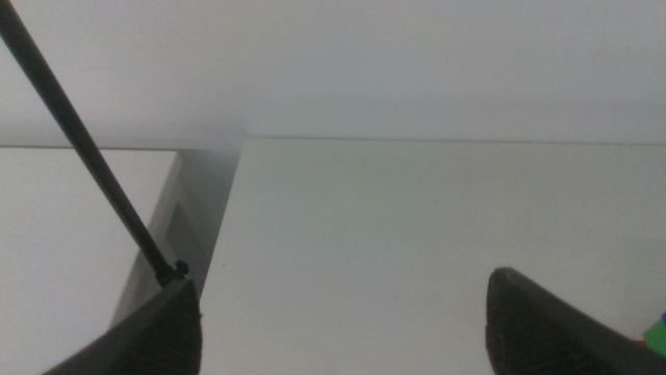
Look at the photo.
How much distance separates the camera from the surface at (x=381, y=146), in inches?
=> 27.9 in
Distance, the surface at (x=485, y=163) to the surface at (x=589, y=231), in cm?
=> 15.9 cm
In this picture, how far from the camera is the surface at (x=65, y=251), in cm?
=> 61.5 cm
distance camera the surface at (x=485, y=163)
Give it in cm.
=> 67.4 cm
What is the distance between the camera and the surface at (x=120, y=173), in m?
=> 0.700 m
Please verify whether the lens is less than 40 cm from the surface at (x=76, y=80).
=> no
